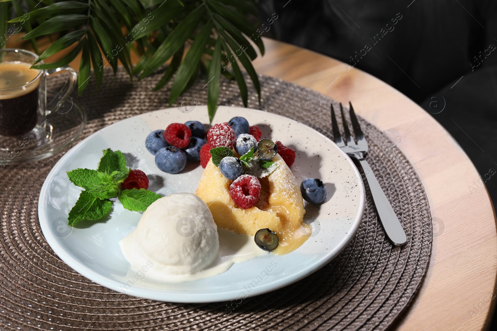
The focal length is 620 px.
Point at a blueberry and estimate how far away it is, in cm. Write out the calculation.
Pixel: (170, 159)
Opposite edges: (155, 157), (186, 162)
Size in the image = √((186 − 155)² + (162 − 157)²) = 31 px
Actual size ≈ 2.2 cm
Depth = focal length × actual size ÷ size in the image = 620 × 2.2 ÷ 31 = 44.0 cm
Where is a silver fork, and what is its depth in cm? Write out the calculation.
Pixel: (370, 176)
Opposite edges: (332, 105), (402, 245)
Size in the image = √((402 − 332)² + (245 − 105)²) = 157 px
Actual size ≈ 10.7 cm
Depth = focal length × actual size ÷ size in the image = 620 × 10.7 ÷ 157 = 42.3 cm
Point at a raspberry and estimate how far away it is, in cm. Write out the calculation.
Pixel: (245, 191)
Opposite edges: (242, 208), (248, 174)
Size in the image = √((248 − 242)² + (208 − 174)²) = 35 px
Actual size ≈ 2.1 cm
Depth = focal length × actual size ÷ size in the image = 620 × 2.1 ÷ 35 = 37.2 cm
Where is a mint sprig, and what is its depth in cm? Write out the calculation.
Pixel: (106, 190)
Opposite edges: (70, 211), (161, 196)
Size in the image = √((161 − 70)² + (211 − 196)²) = 92 px
Actual size ≈ 6.0 cm
Depth = focal length × actual size ÷ size in the image = 620 × 6.0 ÷ 92 = 40.4 cm
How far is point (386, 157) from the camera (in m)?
0.46
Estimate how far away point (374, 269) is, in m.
0.38
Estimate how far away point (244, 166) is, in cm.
40.4
